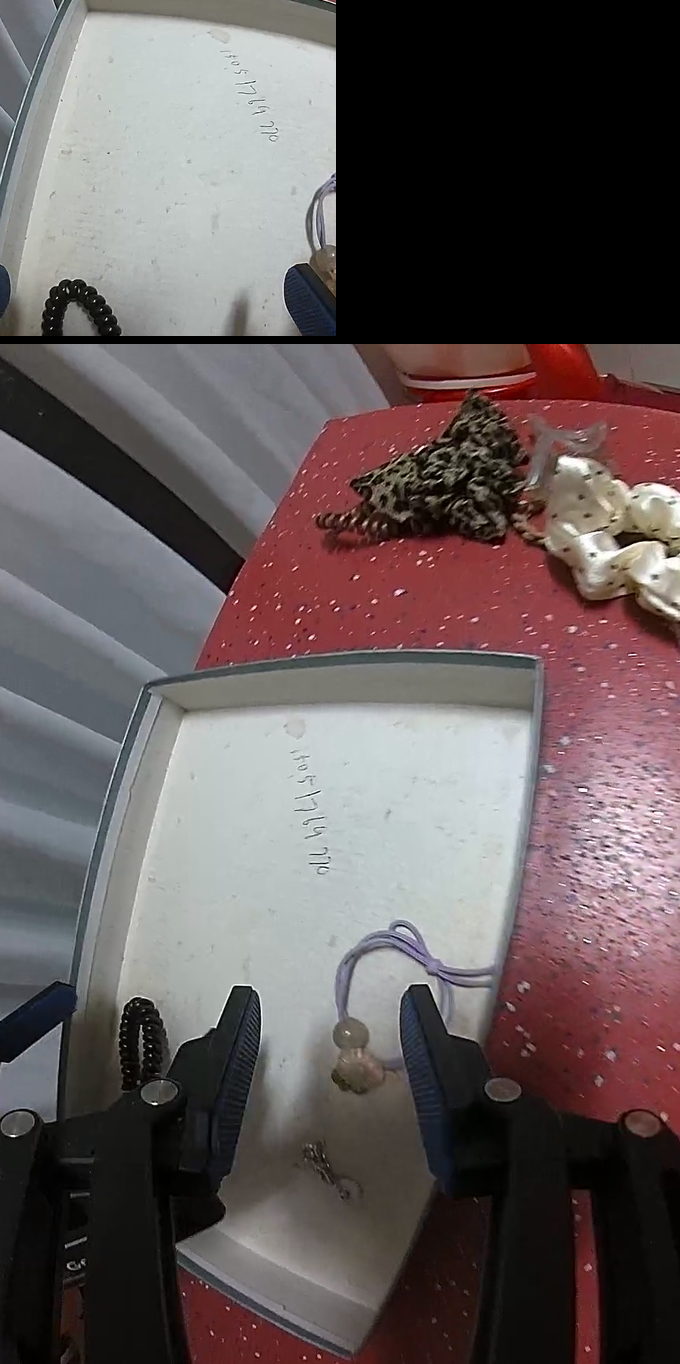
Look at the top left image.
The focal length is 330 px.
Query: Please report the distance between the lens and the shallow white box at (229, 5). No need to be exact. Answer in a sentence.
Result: I'd say 186 millimeters.
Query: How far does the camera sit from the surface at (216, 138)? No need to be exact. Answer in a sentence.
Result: It's roughly 172 millimeters from the lens.
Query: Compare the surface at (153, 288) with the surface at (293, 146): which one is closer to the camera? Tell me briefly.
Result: The surface at (153, 288), by the look of it.
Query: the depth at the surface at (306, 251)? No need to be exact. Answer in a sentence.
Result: I'd say 154 millimeters.
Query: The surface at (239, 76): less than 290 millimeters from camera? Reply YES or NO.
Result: YES
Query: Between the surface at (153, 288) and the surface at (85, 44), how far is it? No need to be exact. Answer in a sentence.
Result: My estimate is 146 millimeters.
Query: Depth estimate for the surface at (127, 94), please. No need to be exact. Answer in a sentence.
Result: The camera is 179 millimeters from the surface at (127, 94).
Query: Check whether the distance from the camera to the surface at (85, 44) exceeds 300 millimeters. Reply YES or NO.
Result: NO
